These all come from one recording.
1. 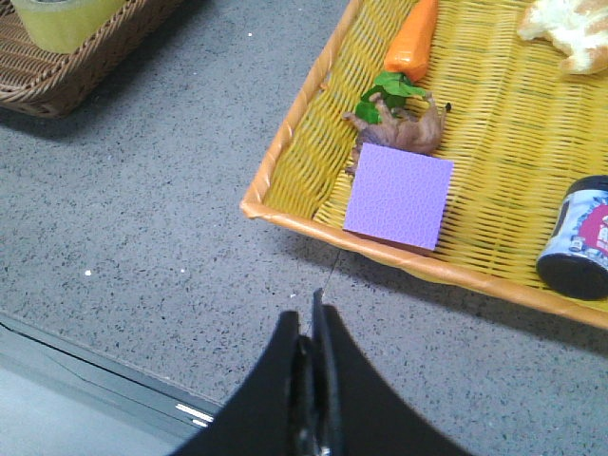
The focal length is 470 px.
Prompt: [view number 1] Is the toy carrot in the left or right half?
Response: right

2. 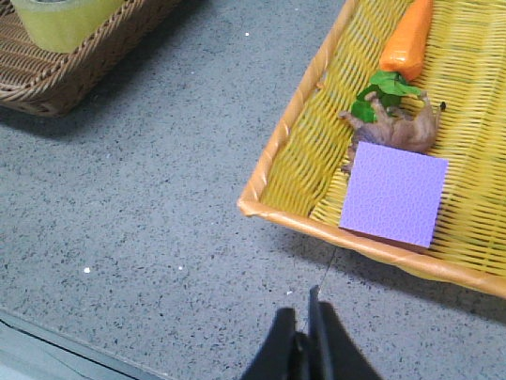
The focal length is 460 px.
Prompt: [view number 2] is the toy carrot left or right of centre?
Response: right

